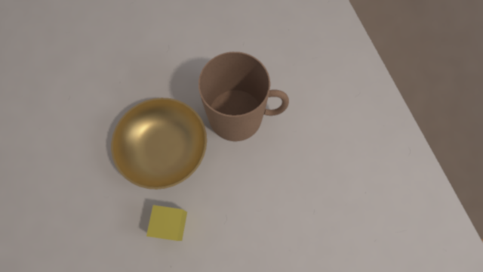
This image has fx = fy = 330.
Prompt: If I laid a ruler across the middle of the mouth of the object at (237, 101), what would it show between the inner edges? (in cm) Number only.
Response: 8.8

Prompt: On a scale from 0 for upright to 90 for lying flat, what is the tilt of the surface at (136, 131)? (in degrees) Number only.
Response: 52

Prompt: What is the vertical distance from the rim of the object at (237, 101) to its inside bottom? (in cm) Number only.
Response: 10.7

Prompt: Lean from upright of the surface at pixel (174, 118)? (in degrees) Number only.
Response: 54

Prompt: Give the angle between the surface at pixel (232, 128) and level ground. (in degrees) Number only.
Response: 88

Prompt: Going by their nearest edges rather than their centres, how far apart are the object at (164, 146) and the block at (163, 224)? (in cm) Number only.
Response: 2.1

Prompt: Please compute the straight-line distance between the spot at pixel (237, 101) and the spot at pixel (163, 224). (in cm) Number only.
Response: 21.7

